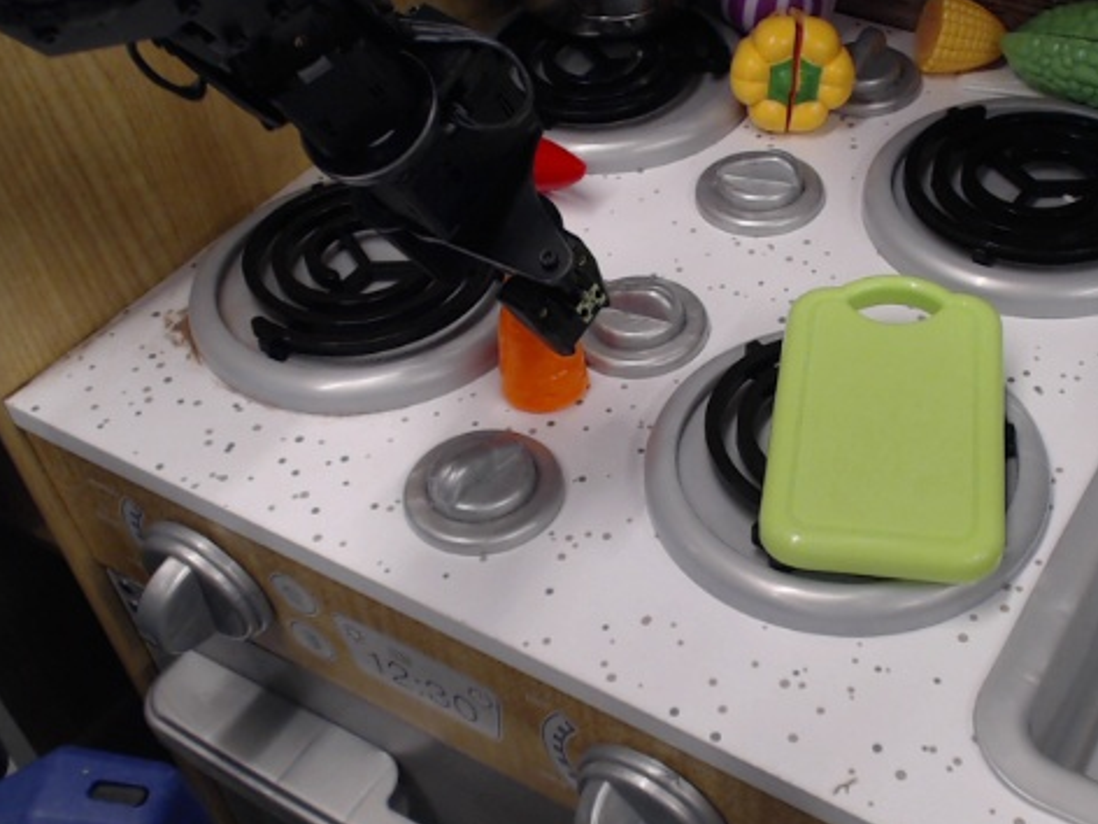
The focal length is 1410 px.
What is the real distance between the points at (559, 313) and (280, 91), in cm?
11.3
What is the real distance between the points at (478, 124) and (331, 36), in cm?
5.9
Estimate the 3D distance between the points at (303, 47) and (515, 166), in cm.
8.2
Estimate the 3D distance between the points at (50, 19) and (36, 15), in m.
0.004
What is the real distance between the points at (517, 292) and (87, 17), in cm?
15.9
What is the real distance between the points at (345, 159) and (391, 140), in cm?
1.4
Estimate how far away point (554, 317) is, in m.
0.429
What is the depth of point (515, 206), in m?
0.412
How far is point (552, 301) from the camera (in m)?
0.424
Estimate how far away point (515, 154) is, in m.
0.418
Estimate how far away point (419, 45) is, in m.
0.385
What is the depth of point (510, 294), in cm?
41.9
